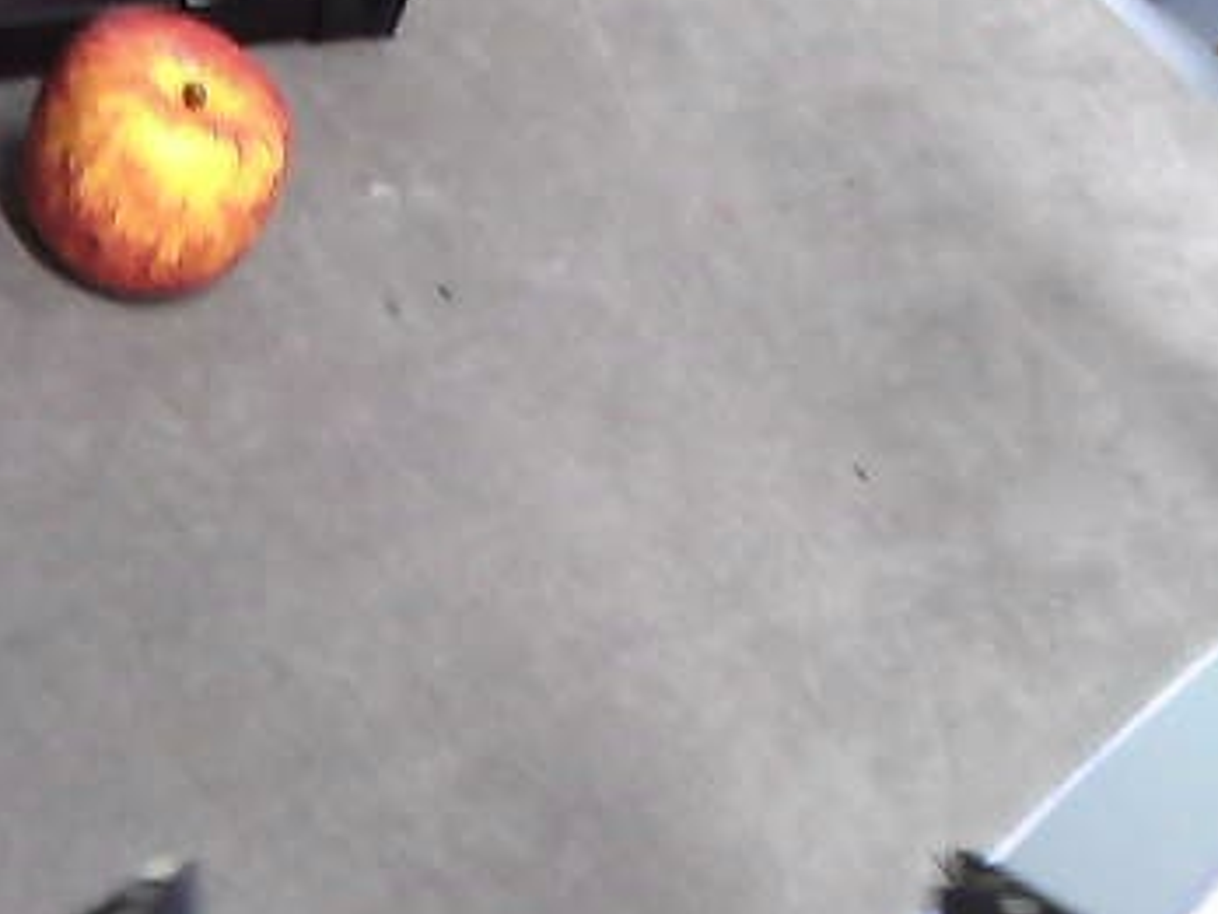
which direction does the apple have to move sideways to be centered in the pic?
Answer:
right
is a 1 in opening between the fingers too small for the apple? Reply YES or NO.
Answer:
YES
